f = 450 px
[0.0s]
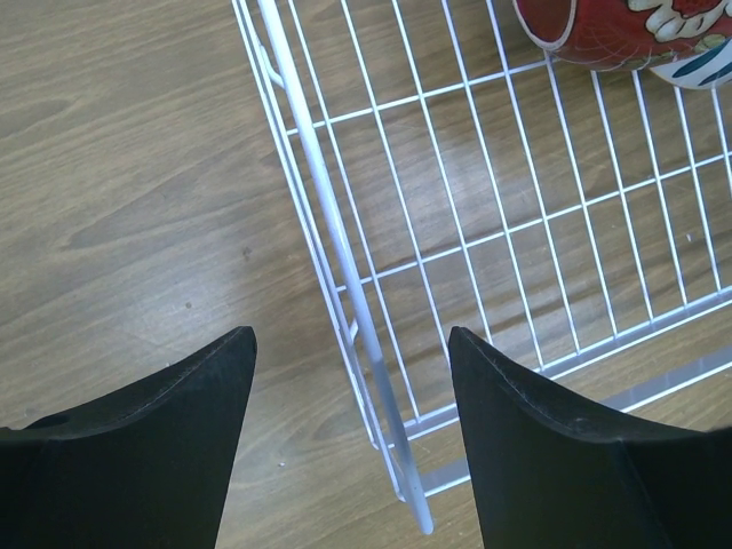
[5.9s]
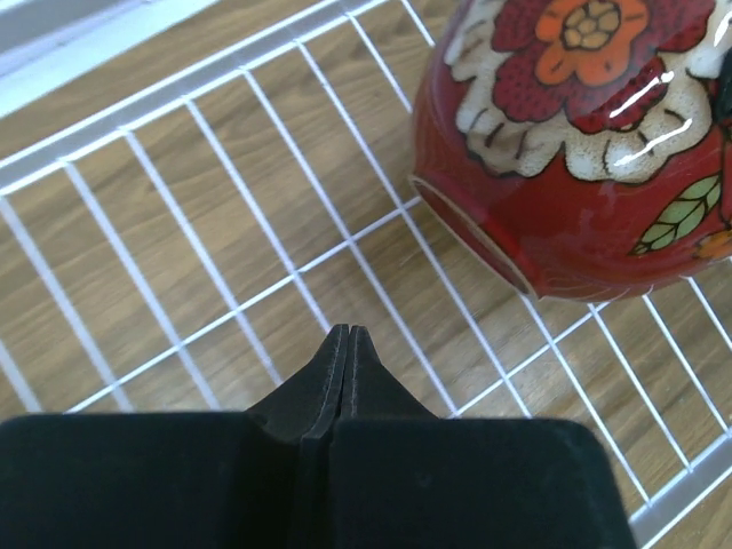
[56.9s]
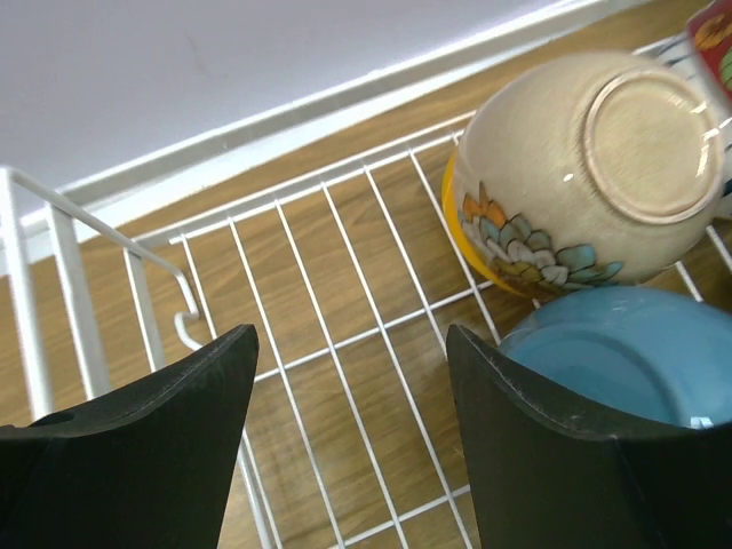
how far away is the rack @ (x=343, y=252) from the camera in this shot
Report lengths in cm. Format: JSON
{"result_cm": 28.3}
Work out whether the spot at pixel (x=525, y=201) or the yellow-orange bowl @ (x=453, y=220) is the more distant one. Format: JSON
{"result": "yellow-orange bowl @ (x=453, y=220)"}
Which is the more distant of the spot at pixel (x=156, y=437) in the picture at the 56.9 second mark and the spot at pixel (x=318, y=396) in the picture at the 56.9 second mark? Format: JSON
{"result": "spot at pixel (x=318, y=396) in the picture at the 56.9 second mark"}
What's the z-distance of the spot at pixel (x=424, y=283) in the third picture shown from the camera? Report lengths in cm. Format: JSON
{"result_cm": 27.8}
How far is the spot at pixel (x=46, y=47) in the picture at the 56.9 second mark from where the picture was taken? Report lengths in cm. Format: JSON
{"result_cm": 20.9}
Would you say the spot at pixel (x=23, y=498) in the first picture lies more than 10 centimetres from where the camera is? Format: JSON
{"result": false}
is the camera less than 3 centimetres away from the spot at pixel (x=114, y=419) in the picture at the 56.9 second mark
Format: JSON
{"result": false}
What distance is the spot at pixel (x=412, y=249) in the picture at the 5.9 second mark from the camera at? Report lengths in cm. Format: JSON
{"result_cm": 23.5}
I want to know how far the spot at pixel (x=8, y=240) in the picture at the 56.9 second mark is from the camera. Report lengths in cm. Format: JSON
{"result_cm": 13.5}
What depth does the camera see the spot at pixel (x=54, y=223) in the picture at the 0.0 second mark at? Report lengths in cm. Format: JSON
{"result_cm": 25.1}
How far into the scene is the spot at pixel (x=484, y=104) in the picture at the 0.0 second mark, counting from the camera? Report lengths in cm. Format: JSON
{"result_cm": 29.4}
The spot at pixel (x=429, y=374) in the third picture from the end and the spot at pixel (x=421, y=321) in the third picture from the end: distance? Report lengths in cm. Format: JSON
{"result_cm": 3.6}
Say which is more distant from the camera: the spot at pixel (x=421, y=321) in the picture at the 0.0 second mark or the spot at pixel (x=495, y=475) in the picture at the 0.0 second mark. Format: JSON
{"result": "spot at pixel (x=421, y=321) in the picture at the 0.0 second mark"}
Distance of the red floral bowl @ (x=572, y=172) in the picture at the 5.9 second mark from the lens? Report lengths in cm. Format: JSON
{"result_cm": 10.2}
